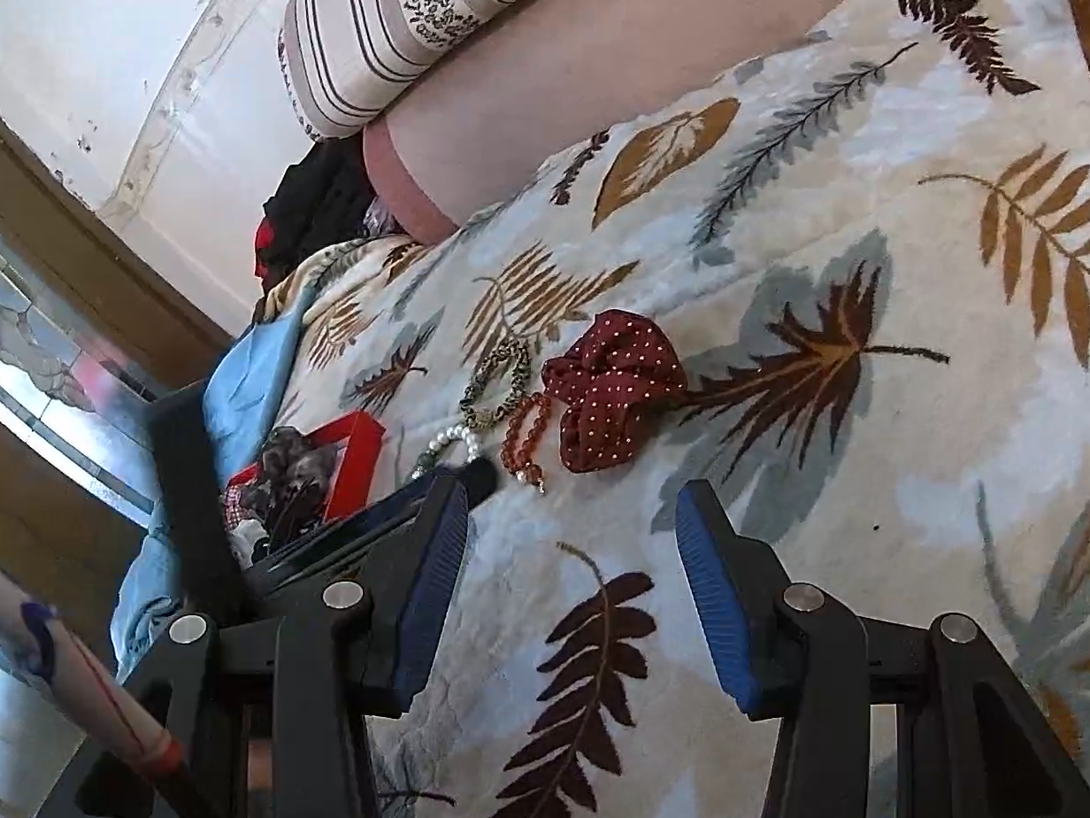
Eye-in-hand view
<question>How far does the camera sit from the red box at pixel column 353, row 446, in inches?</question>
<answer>Its depth is about 15.7 in.</answer>
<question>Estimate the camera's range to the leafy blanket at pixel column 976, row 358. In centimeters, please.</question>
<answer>17.3 cm, roughly.</answer>
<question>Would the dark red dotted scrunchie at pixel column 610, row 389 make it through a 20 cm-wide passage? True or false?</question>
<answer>true</answer>
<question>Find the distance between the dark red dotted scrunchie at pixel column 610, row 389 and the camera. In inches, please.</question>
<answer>Approximately 10.3 in.</answer>
